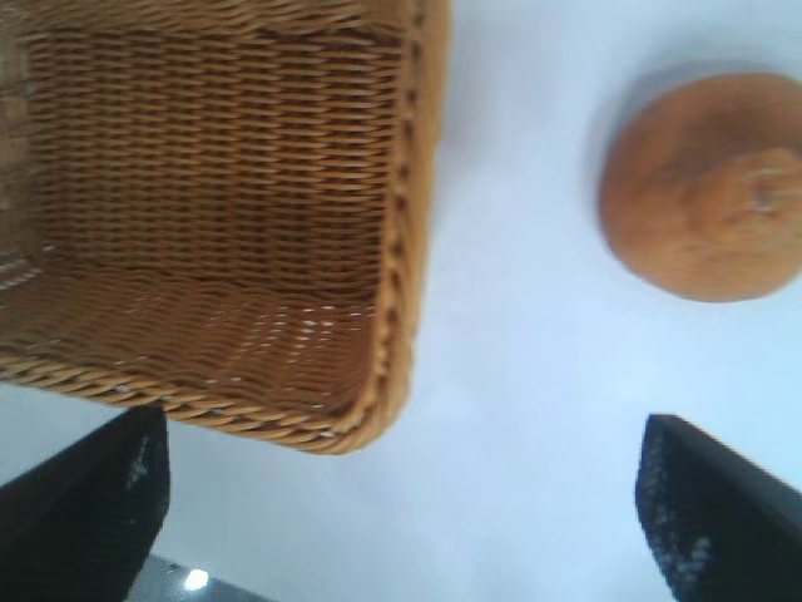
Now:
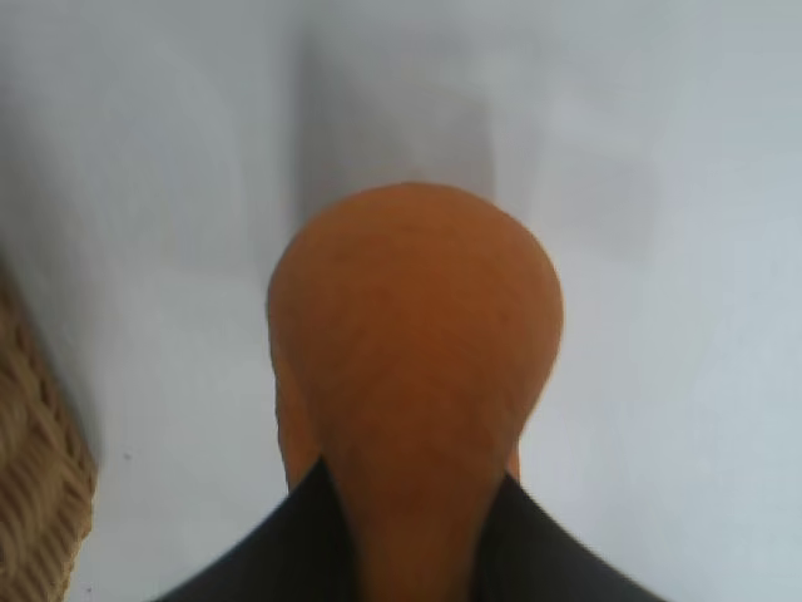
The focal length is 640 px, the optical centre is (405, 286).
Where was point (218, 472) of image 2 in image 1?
[506, 285]
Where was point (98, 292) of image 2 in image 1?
[479, 139]
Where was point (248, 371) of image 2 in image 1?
[559, 213]
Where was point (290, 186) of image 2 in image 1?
[640, 90]
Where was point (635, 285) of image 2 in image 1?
out of view
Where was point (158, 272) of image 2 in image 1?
[526, 132]
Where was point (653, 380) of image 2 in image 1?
out of view
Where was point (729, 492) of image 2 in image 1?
out of view
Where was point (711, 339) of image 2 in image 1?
out of view
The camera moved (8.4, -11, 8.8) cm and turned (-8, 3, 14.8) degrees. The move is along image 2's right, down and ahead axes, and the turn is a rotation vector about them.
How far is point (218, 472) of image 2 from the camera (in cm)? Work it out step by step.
Same point in image 1: (506, 285)
Lens distortion: small
With the camera's turn undone = (506, 285) rotated by (8, -3, -14.8) degrees = (458, 175)
Parallax in y = 175 − 472 = -297 px
Pixels from centre = 175 − 286 = -111 px
Depth = (focal length × move down − pixels from centre × move ahead) ÷ parallax = (640 × (-11) − (-111) × 8.8) ÷ (-297) = (-7040 − (-976.8)) ÷ (-297) = -6063.2 ÷ (-297) = 20.4 cm
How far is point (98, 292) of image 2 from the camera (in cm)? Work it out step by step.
Same point in image 1: (479, 139)
Lens distortion: small
With the camera's turn undone = (479, 139) rotated by (8, -3, -14.8) degrees = (395, 32)
Parallax in x = 395 − 98 = 297 px
Pixels from centre = 395 − 405 = -10 px
Depth = (focal length × move right − pixels from centre × move ahead) ÷ parallax = (640 × 8.4 − (-10) × 8.8) ÷ 297 = (5376 − (-88)) ÷ 297 = 5464 ÷ 297 = 18.4 cm
